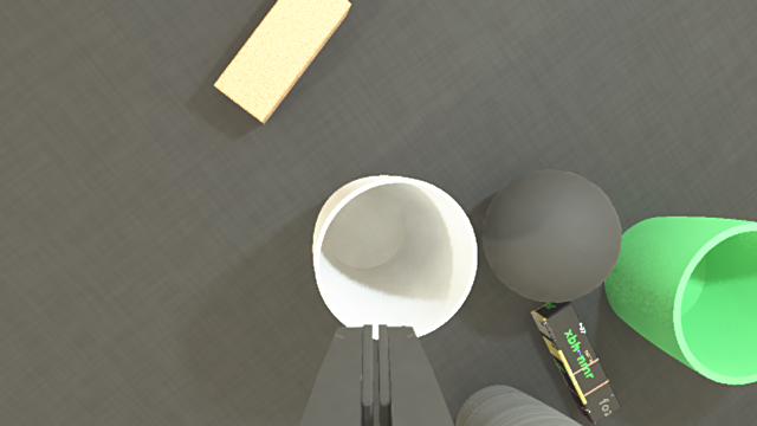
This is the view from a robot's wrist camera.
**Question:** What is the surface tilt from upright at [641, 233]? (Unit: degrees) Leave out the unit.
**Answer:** 7

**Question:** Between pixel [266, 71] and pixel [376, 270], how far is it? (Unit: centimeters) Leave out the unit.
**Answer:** 12.1

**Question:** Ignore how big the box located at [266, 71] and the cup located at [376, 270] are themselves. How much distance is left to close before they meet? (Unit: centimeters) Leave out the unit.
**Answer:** 5.0

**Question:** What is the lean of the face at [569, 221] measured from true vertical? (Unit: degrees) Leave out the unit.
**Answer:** 67

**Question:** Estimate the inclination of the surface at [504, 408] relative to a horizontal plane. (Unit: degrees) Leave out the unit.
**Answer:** 80

